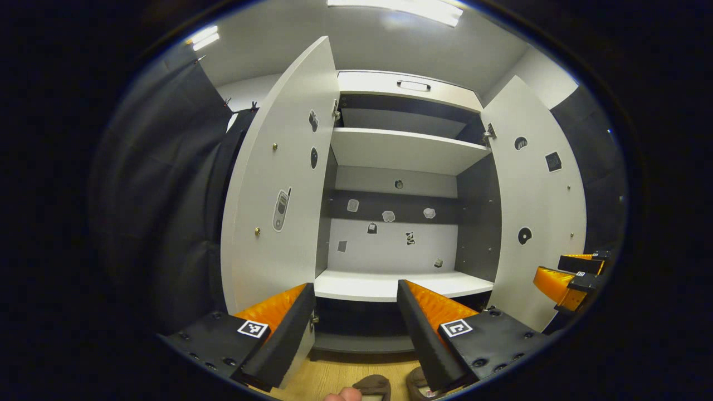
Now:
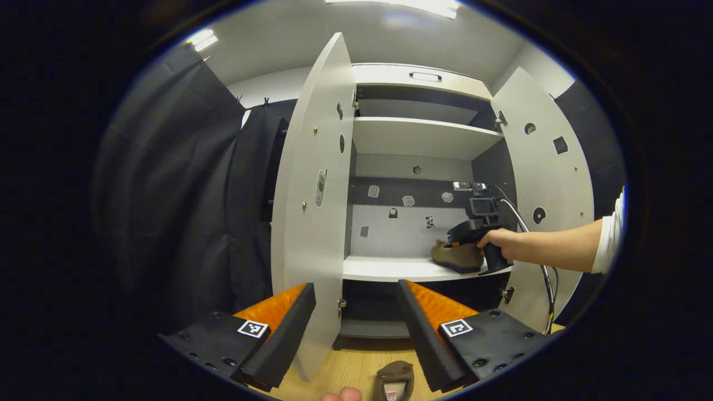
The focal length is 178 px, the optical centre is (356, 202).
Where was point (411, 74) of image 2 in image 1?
[399, 83]
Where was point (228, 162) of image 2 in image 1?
[211, 167]
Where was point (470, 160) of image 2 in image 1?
[456, 175]
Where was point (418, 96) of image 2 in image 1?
[405, 106]
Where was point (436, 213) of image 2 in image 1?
[417, 229]
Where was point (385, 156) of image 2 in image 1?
[366, 169]
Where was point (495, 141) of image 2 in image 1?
[482, 155]
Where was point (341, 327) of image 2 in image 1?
[315, 341]
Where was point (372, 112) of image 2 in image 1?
[356, 123]
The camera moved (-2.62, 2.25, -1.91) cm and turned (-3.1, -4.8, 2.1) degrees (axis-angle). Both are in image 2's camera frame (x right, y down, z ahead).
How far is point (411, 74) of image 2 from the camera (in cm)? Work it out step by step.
In image 1: (399, 83)
Lens distortion: too large to triangulate
Depth ≈ 44.4 cm
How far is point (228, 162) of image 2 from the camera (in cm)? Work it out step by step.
In image 1: (211, 167)
Lens distortion: too large to triangulate
Depth ≈ 77.5 cm
